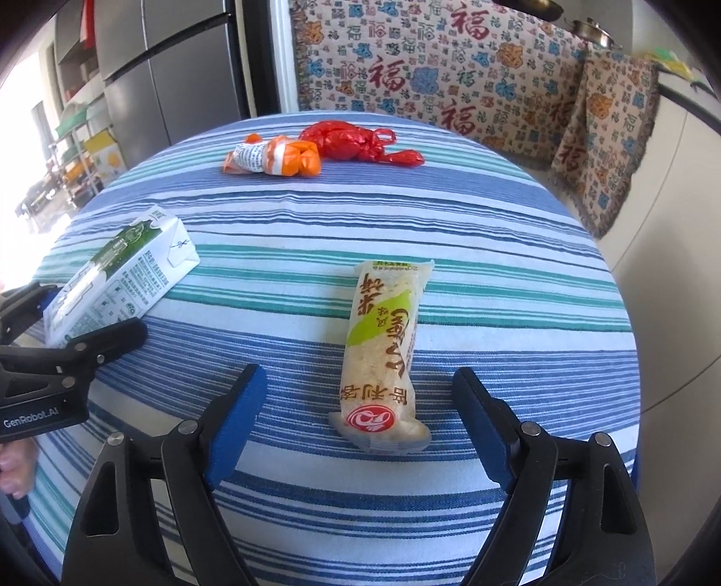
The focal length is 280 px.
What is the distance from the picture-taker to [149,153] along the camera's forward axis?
873mm

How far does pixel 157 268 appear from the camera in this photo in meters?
0.123

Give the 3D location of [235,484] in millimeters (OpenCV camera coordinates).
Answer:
(-49, 74, 84)

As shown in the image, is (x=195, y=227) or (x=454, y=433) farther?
(x=195, y=227)

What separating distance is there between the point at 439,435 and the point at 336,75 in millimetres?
932

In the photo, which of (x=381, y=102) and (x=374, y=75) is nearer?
(x=374, y=75)

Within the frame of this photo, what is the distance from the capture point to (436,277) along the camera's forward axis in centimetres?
14.9

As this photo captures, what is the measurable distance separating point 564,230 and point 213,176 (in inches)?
13.17

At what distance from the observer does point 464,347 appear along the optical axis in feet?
0.403

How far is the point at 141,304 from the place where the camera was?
0.123m

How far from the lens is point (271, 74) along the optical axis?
2.027 ft

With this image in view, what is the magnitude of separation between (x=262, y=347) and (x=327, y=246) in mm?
73

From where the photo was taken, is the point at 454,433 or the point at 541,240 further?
the point at 541,240

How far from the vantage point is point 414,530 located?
0.247ft

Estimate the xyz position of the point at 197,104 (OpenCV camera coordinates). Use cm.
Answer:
(-58.5, -70.6, 70.2)

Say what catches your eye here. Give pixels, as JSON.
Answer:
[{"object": "grey refrigerator", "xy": [171, 67]}]

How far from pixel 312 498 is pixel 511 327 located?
123mm

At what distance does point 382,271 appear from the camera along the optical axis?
11.5 centimetres
